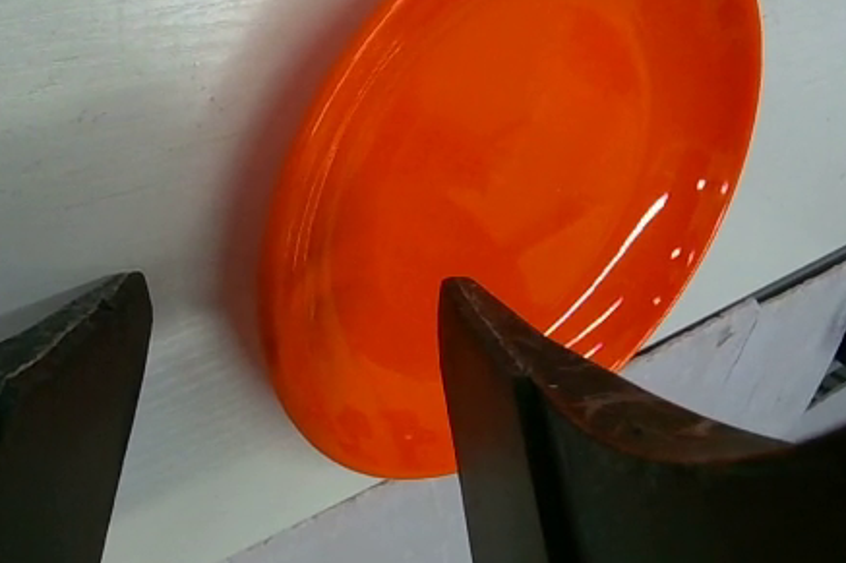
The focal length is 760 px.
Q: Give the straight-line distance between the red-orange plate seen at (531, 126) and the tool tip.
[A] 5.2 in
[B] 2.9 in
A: [B] 2.9 in
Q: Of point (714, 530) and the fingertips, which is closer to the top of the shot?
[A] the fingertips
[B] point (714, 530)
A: [A] the fingertips
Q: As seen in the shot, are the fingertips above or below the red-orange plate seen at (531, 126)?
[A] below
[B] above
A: [A] below
